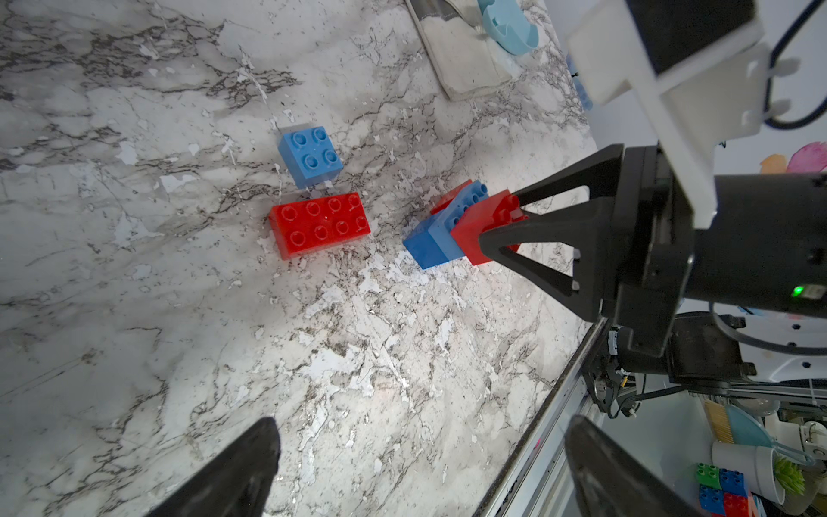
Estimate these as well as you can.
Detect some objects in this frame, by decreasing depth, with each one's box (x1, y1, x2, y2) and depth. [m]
1. green toy brick: [696, 463, 721, 490], 0.580 m
2. blue toy brick: [719, 468, 748, 497], 0.555 m
3. white plant pot: [712, 442, 786, 504], 0.555 m
4. white cloth: [406, 0, 521, 100], 0.363 m
5. blue toy brick: [404, 181, 488, 269], 0.235 m
6. blue toy brick: [279, 127, 343, 189], 0.204 m

